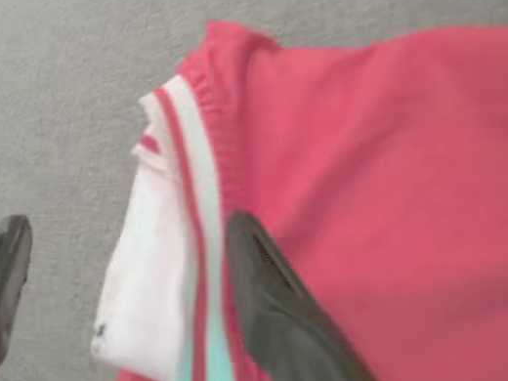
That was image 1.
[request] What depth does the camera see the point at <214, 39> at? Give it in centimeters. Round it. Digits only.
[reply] 15
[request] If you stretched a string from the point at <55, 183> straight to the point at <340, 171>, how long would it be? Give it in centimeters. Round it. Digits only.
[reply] 13
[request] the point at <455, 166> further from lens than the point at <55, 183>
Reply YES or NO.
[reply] NO
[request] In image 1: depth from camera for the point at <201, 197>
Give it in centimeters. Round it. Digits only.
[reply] 13
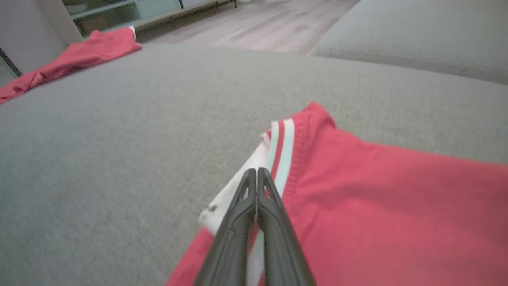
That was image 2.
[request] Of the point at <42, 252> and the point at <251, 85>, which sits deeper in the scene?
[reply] point at <251, 85>
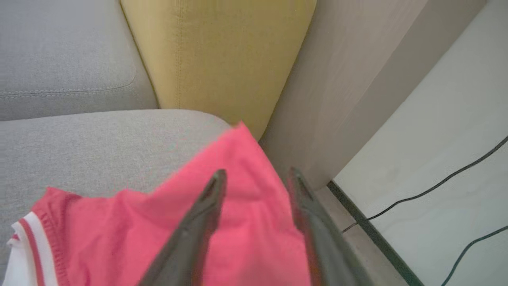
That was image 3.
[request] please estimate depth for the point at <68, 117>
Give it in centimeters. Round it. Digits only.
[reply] 25
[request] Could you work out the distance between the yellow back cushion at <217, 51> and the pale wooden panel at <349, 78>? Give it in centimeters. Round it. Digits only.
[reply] 27
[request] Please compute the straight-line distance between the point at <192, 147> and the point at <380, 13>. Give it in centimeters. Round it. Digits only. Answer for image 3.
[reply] 39
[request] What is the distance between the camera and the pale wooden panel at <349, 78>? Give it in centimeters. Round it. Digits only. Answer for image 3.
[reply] 40
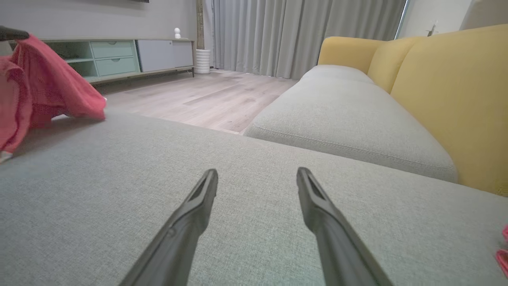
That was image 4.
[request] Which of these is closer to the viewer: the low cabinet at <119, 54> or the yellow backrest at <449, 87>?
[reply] yellow backrest
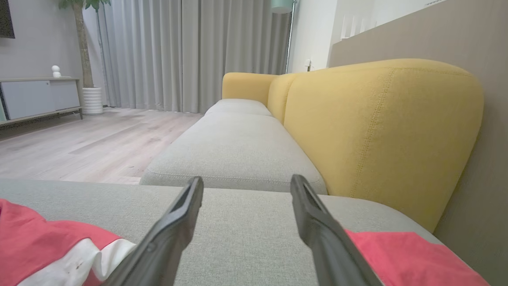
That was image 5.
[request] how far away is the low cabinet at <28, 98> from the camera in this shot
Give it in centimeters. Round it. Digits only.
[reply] 187
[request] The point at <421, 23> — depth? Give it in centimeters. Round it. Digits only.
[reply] 82
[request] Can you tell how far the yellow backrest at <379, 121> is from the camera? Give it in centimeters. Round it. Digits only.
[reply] 53
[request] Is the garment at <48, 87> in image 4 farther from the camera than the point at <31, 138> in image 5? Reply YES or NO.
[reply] NO
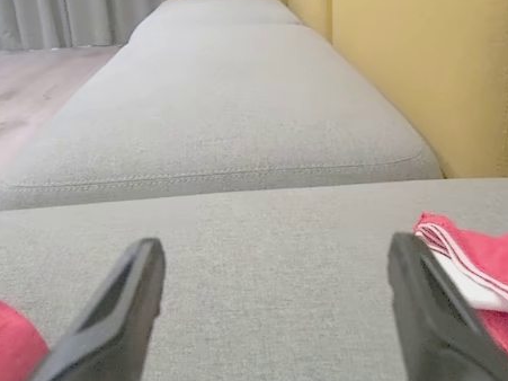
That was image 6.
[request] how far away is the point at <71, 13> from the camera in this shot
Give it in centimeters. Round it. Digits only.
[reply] 354
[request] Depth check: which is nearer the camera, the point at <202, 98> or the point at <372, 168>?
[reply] point at <372, 168>
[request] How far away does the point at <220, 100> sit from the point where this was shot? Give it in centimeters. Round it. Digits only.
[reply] 79
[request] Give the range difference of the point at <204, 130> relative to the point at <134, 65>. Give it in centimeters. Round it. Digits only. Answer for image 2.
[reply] -15
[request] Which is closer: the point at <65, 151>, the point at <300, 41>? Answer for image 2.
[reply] point at <65, 151>
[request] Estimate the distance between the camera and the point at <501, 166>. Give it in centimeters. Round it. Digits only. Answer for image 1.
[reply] 12
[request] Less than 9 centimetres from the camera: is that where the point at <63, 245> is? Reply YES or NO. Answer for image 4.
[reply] NO
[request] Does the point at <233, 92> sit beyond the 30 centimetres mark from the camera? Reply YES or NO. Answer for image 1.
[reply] NO
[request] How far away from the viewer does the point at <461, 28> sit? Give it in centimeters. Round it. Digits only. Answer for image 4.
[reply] 113
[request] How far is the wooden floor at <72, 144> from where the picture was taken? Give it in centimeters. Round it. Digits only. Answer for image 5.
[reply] 171
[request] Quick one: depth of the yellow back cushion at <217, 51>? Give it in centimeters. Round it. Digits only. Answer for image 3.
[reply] 36
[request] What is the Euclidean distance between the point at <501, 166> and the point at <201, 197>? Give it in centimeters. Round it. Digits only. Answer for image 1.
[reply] 7
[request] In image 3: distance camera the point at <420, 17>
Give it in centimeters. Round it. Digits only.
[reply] 29
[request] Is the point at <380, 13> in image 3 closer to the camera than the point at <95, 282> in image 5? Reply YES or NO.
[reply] NO
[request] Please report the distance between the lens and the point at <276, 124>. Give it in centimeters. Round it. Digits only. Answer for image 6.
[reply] 71
